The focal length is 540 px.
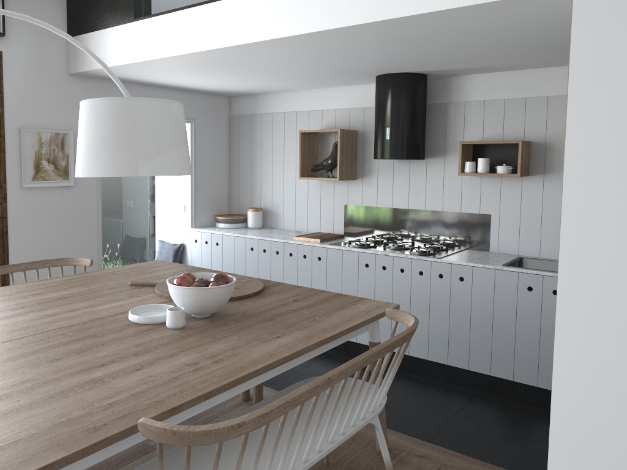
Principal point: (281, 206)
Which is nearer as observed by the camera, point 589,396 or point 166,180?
point 589,396

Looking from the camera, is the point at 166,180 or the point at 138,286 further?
the point at 166,180

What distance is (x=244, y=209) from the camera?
19.3ft

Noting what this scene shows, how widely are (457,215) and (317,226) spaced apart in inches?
55.1

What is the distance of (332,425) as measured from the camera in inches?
80.9

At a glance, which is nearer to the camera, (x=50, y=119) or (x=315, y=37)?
(x=315, y=37)

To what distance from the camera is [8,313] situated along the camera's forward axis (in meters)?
2.48

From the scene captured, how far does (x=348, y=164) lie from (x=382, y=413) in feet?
8.49

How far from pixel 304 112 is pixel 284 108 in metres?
0.26

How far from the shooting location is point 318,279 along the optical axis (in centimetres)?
462

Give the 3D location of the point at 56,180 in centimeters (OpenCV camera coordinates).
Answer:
(-183, -21, 438)

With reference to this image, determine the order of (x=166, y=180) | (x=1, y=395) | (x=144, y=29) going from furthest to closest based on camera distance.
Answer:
(x=166, y=180) → (x=144, y=29) → (x=1, y=395)

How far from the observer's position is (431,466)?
2.60 m

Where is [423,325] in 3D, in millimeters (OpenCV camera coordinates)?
(1060, 898, 4053)

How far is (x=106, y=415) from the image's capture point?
1.50 meters

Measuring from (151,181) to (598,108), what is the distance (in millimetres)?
5587

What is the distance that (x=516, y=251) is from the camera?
4.15m

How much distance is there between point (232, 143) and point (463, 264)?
2986mm

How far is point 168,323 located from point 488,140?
3.04 m

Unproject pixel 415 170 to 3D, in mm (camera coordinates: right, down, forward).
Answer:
(1138, -304, 4625)

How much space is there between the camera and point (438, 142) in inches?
176

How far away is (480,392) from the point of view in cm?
376

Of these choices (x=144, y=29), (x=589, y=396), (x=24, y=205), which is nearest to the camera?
(x=589, y=396)
